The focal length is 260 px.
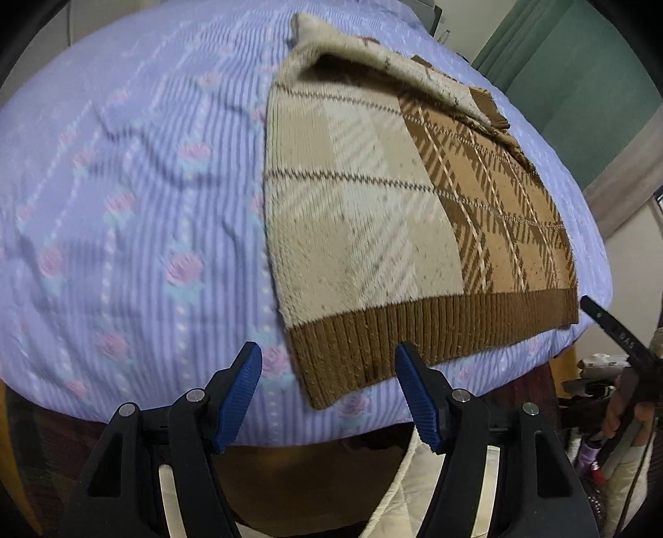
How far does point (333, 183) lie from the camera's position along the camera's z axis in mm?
169

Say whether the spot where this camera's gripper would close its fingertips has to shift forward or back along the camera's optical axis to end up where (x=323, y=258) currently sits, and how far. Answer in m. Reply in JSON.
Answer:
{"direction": "forward", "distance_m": 0.024}

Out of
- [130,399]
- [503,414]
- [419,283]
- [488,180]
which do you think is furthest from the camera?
[488,180]

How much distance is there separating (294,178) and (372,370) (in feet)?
0.44

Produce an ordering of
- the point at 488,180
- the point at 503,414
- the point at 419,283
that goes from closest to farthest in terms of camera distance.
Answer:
the point at 503,414 < the point at 419,283 < the point at 488,180

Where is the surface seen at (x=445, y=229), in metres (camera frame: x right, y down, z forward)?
(0.095, -0.042, 0.187)

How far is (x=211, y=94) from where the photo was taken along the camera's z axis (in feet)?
0.56

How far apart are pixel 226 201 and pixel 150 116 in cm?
13.0

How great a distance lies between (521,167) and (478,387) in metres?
0.34

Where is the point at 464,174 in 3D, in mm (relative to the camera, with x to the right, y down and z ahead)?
(145, -113, 224)

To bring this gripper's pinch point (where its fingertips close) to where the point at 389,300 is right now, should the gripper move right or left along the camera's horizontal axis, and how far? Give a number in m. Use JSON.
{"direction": "right", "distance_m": 0.039}

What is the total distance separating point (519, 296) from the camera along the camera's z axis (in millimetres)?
197

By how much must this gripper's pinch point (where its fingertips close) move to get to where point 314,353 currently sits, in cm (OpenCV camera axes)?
(-0.7, 0.6, 0.9)

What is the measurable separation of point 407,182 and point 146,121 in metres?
0.23

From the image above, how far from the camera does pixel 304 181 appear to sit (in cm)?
16.4

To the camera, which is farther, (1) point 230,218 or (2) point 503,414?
(1) point 230,218

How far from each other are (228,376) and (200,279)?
74 mm

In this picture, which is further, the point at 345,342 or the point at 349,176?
the point at 349,176

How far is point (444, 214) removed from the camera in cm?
19.2

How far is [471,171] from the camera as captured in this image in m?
0.23

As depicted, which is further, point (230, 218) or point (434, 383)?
point (230, 218)

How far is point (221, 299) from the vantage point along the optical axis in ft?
0.45

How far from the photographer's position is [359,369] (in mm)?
145

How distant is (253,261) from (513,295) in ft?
0.75

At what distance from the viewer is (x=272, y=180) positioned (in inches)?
6.31

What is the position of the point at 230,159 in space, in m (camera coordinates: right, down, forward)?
(-0.073, -0.091, 0.165)

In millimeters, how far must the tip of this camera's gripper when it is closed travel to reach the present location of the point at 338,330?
18
